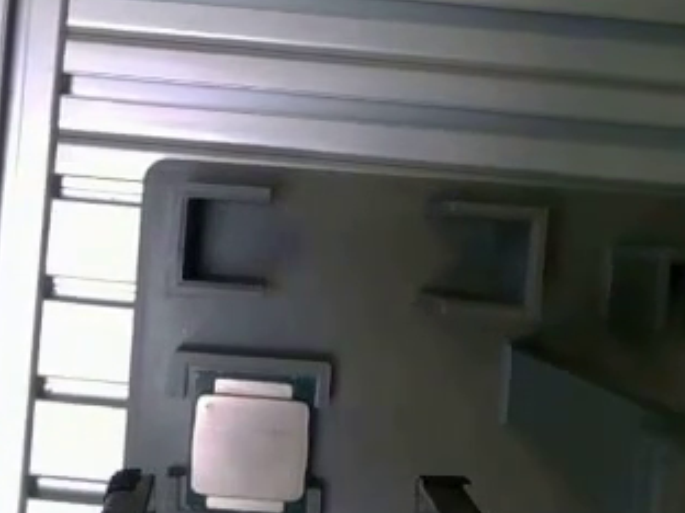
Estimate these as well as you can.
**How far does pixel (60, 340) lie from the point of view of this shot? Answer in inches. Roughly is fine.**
13 inches, roughly.

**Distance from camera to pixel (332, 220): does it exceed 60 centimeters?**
no

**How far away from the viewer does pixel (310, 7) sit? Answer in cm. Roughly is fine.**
About 33 centimeters.

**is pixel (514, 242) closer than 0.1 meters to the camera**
no

